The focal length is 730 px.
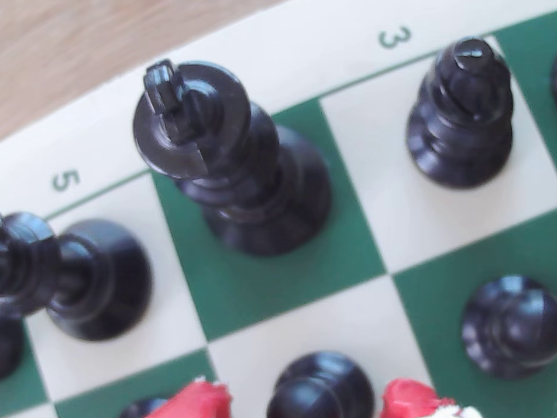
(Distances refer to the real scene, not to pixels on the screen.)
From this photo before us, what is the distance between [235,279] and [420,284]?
3.6 centimetres

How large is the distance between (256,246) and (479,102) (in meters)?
0.054

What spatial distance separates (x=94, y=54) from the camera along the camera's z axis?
15.6 centimetres

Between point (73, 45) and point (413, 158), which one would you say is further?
point (73, 45)

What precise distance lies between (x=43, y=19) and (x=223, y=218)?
73 mm

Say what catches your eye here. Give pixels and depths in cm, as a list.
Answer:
- black pawn (319,402): 11.2 cm

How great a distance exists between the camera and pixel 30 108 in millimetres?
157

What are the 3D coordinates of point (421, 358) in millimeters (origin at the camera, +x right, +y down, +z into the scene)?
(26, 28, 131)

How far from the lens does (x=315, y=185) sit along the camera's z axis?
135 millimetres

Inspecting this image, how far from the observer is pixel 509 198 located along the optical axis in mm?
133

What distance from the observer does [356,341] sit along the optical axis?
134 mm

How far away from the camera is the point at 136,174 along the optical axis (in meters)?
0.148

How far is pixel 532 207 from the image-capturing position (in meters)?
0.132

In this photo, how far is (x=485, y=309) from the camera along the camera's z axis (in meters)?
0.124

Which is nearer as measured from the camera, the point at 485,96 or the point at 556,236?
the point at 485,96

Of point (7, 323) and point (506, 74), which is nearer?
point (506, 74)

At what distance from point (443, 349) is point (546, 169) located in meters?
0.040

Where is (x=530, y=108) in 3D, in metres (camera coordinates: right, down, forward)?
(0.050, -0.021, 0.135)
